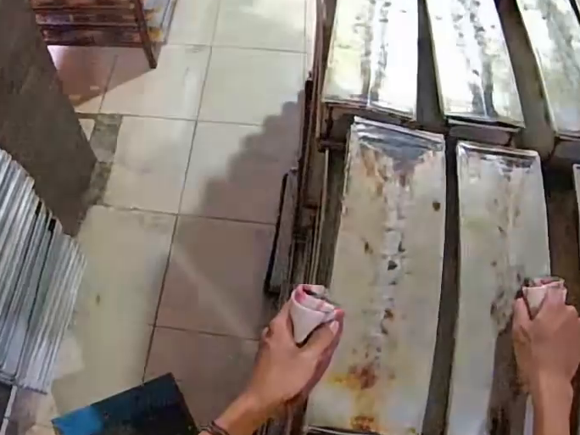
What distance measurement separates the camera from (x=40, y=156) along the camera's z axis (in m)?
1.314

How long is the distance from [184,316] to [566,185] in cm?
117.6

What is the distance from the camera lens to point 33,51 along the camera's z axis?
3.775ft

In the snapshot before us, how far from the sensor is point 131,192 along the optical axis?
69.94 inches

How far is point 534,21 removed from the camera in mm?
863

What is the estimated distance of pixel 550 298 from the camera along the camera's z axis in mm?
587

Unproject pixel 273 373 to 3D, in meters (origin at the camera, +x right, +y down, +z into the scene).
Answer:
(-0.012, 0.169, 0.551)

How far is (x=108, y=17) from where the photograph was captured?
192.1 cm

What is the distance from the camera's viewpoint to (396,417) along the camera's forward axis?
0.569m

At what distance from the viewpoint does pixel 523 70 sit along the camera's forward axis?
80.4 cm

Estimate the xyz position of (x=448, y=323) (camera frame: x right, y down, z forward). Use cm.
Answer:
(20.0, 13.2, 61.7)

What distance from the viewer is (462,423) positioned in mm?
569

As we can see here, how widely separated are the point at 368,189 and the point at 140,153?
54.27 inches

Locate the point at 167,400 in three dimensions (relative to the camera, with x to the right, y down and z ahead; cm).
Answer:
(-33.5, 54.5, 144.2)
